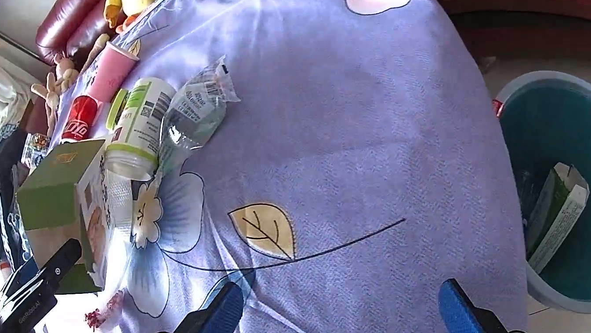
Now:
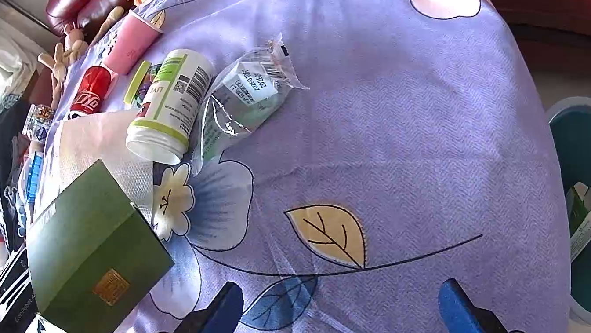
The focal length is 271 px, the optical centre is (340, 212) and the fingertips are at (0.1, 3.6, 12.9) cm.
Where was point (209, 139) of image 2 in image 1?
[165, 155]
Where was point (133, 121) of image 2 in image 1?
[110, 145]
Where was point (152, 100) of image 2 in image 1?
[123, 125]
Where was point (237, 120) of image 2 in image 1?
[188, 136]
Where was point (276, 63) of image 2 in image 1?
[217, 81]
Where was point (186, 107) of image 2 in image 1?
[152, 129]
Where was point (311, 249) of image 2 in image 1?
[249, 245]
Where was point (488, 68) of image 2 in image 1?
[413, 53]
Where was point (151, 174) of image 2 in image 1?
[130, 191]
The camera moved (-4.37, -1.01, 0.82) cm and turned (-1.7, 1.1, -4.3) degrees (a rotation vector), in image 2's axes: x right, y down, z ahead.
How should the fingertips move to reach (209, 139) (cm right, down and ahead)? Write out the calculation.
In image 1: (165, 155)
Lens distortion: too large to triangulate
Depth by eye: about 15.6 cm
Right of the camera: about -8.5 cm
Down from the camera: about -4.7 cm
Offset = (right, down, depth) - fingertips = (-8.5, -4.7, 15.6) - (0.1, 3.6, 12.9) = (-8.6, -8.3, 2.7) cm
Is that point where the fingertips would close? no
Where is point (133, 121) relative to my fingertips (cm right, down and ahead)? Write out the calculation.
In image 1: (110, 145)
Lens distortion: too large to triangulate
Depth by eye: about 15.2 cm
Right of the camera: about -15.7 cm
Down from the camera: about -6.9 cm
Offset = (right, down, depth) - fingertips = (-15.7, -6.9, 15.2) - (0.1, 3.6, 12.9) = (-15.8, -10.5, 2.3) cm
Is that point where the fingertips would close? no
